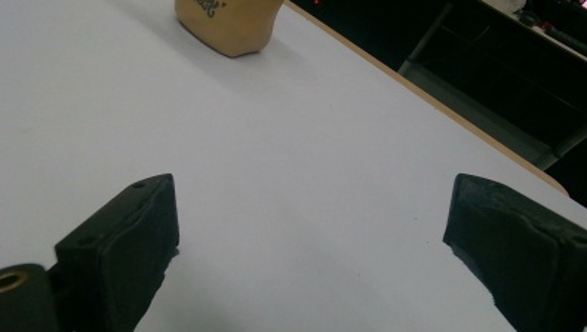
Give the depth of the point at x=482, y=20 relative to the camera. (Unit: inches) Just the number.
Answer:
36.8
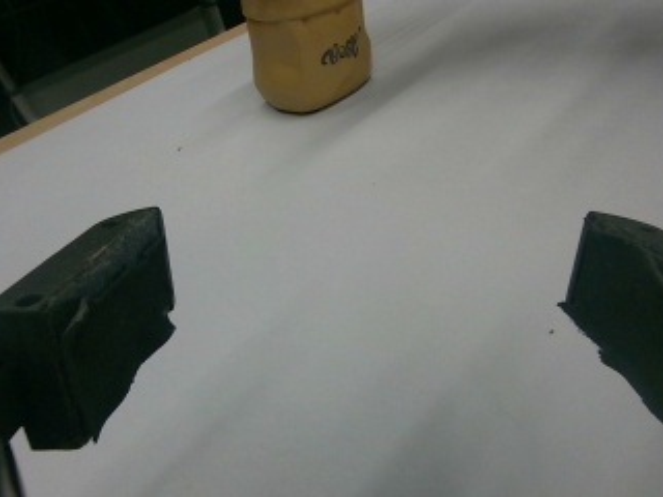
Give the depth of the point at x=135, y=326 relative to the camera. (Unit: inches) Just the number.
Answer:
3.3
